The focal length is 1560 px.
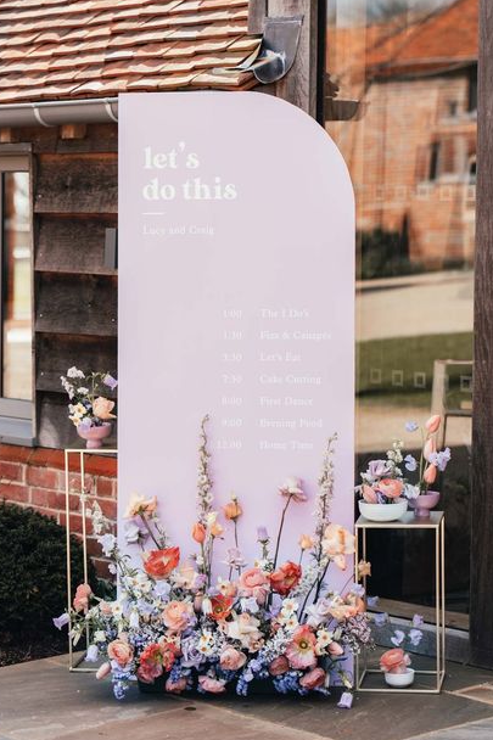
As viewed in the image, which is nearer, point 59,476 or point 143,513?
point 143,513

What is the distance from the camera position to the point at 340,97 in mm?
6866

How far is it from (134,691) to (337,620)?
2.90 feet

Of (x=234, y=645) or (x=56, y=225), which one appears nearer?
(x=234, y=645)

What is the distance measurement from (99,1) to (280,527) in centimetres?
308

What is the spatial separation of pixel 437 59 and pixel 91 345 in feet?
6.94

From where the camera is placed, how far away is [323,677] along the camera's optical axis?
5.71m

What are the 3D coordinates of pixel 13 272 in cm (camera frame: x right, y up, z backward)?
(-120, 51, -805)

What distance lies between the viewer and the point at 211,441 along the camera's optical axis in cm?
588

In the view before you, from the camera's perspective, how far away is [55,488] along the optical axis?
7.62 m

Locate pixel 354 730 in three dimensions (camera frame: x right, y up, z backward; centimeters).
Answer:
(38, -126, -543)

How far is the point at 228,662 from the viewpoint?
222 inches

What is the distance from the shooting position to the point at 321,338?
578 cm

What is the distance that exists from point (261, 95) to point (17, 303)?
2671mm

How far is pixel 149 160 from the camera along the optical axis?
5.88 m

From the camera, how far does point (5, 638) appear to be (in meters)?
6.68

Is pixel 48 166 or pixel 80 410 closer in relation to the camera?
pixel 80 410

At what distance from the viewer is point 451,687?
19.8 ft

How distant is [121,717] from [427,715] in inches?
43.6

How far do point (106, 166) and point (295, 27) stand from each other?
4.21 ft

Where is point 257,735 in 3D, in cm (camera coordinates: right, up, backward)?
(4, -126, -538)
